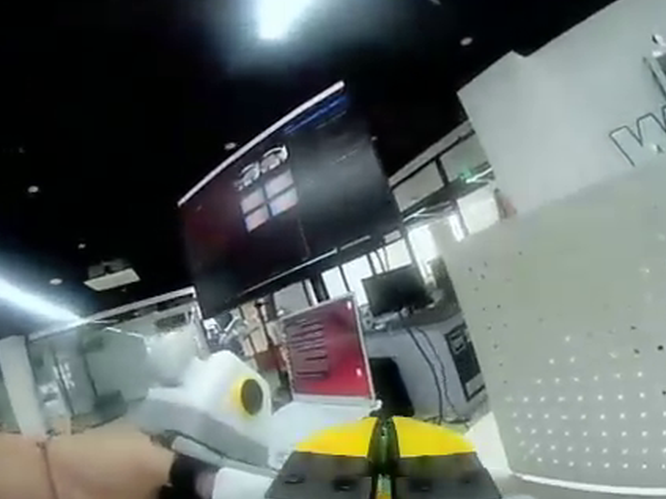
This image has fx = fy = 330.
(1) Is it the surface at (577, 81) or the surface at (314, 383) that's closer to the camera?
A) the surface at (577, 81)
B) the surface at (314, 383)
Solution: B)
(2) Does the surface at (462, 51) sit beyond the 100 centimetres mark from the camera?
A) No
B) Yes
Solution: B)
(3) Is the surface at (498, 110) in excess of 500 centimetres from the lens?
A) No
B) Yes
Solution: A)
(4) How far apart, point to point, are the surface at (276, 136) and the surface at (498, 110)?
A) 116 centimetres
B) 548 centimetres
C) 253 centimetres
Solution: C)
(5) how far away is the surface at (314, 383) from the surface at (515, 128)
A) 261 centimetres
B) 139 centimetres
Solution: A)
